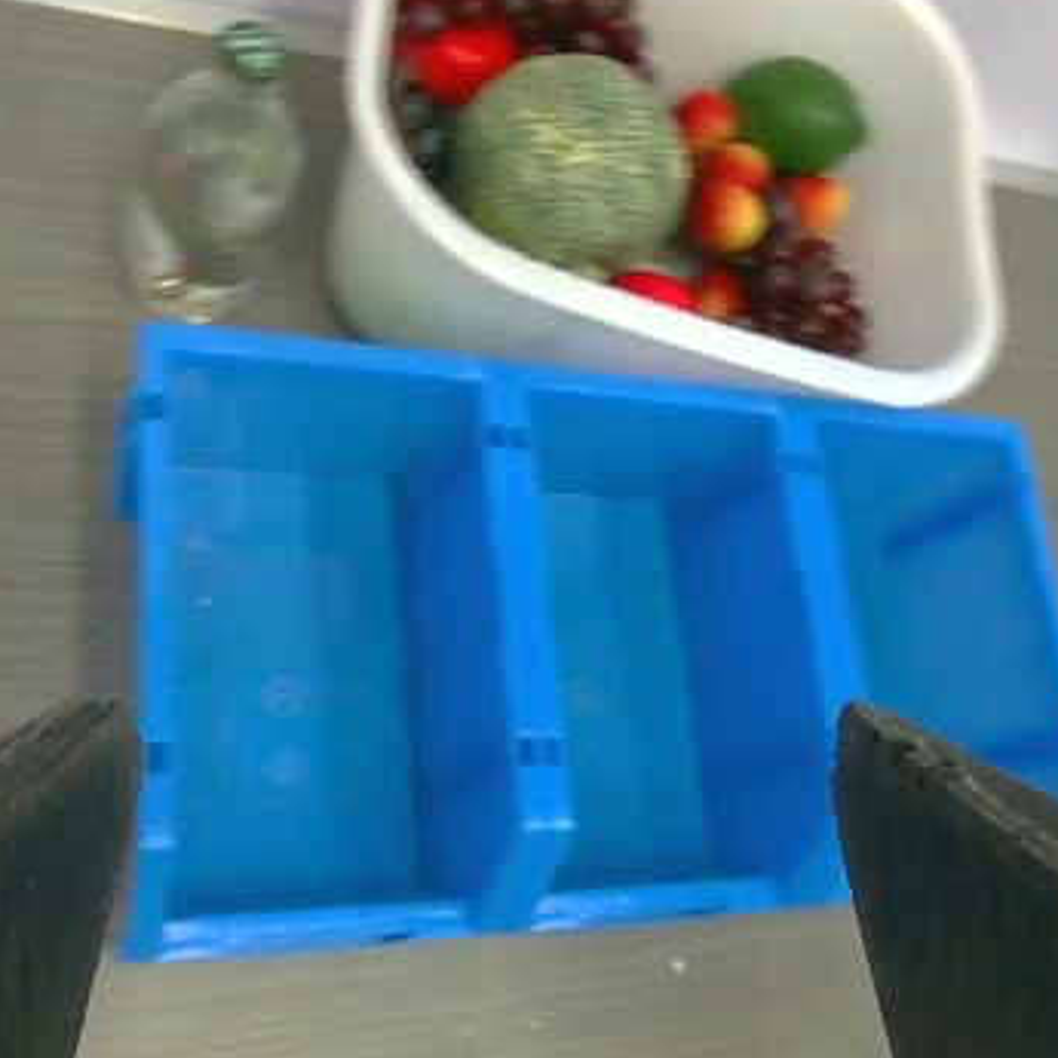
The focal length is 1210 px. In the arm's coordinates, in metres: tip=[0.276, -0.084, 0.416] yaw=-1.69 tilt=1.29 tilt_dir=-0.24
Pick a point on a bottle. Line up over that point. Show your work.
Bottle: at (216, 185)
Where the gripper would land: (146, 950)
Gap right in the picture ≈ -0.009 m, after correcting for the viewing angle (in raw pixels, the point is right of the landing spot)
Gap up in the picture ≈ 0.299 m
Picture right, in the arm's axes = (cos(yaw), sin(yaw)) = (cos(-1.69), sin(-1.69)) = (-0.119, -0.993)
Picture up, in the arm's axes = (-sin(yaw), cos(yaw)) = (0.993, -0.119)
Move = gap right · picture right + gap up · picture up = -0.009 · (-0.119, -0.993) + 0.299 · (0.993, -0.119) = (0.298, -0.027) m
Target = tip + move = (0.276, -0.084) + (0.298, -0.027) = (0.574, -0.111) m
Length of the move = √(0.298² + (-0.027)²) = 0.299 m
Lined up before moving (within 0.02 m)? 0.299 ≥ 0.02, so no
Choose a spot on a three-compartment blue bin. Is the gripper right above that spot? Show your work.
Three-compartment blue bin: at (510, 645)
Where the gripper would land: (146, 950)
Gap right in the picture ≈ 0.123 m
Gap up in the picture ≈ 0.116 m
Picture right, in the arm's axes = (cos(yaw), sin(yaw)) = (cos(-1.69), sin(-1.69)) = (-0.119, -0.993)
Picture up, in the arm's axes = (-sin(yaw), cos(yaw)) = (0.993, -0.119)
Move = gap right · picture right + gap up · picture up = 0.123 · (-0.119, -0.993) + 0.116 · (0.993, -0.119) = (0.101, -0.136) m
Target = tip + move = (0.276, -0.084) + (0.101, -0.136) = (0.377, -0.220) m
Length of the move = √(0.101² + (-0.136)²) = 0.169 m
Lined up (within 0.02 m)? 0.169 ≥ 0.02, so no
